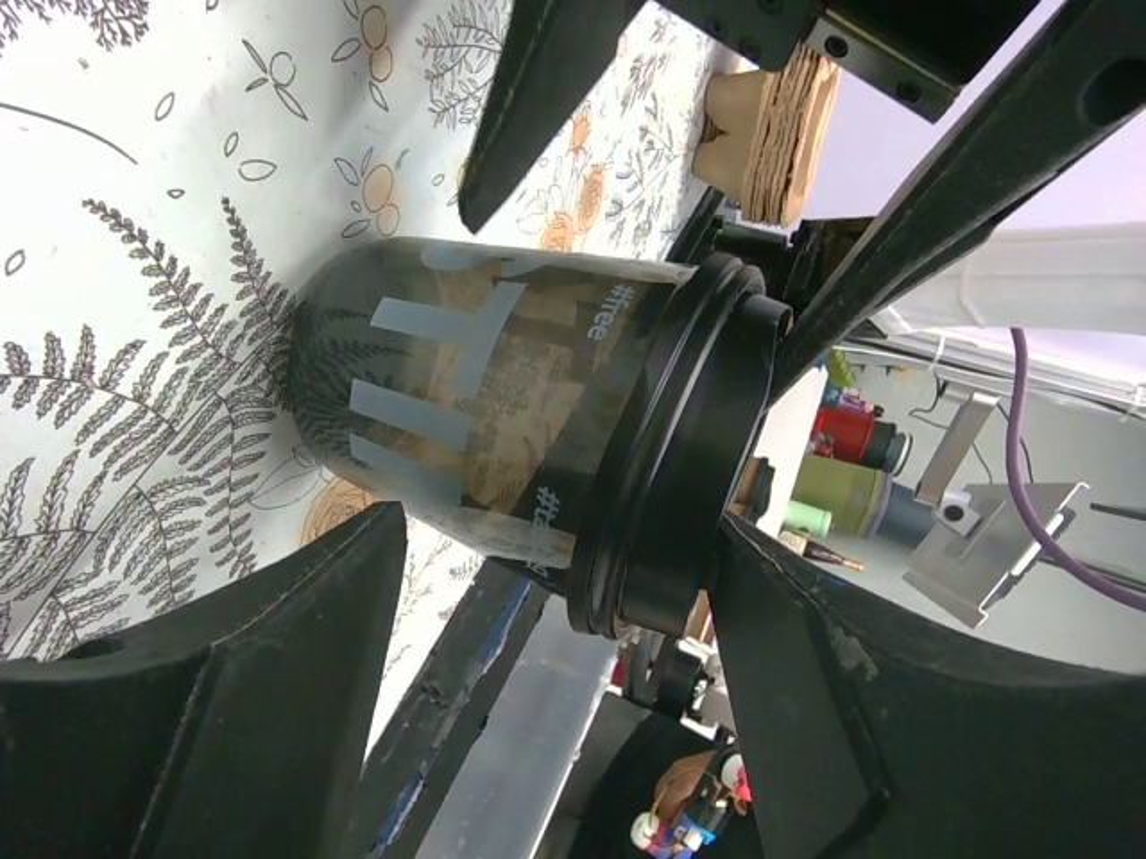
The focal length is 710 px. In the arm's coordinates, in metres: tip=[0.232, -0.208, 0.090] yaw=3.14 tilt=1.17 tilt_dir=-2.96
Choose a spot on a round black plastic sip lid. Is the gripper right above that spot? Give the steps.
Round black plastic sip lid: pixel (677, 448)
Going straight down, the gripper lands at: (373, 461)
Gap right in the image ≈ 0.003 m
Gap up in the image ≈ 0.026 m
Image right, in the arm's axes = (cos(yaw), sin(yaw)) = (cos(3.14), sin(3.14)) = (-1.000, 0.002)
Image up, in the arm's axes = (-sin(yaw), cos(yaw)) = (-0.002, -1.000)
Move = gap right × image right + gap up × image up = 0.003 × (-1.000, 0.002) + 0.026 × (-0.002, -1.000) = (-0.003, -0.026) m
Target = tip + move = (0.232, -0.208) + (-0.003, -0.026) = (0.229, -0.234) m
Distance to move = √((-0.003)² + (-0.026)²) = 0.026 m
Lined up (within 0.02 m)? 0.026 ≥ 0.02, so no
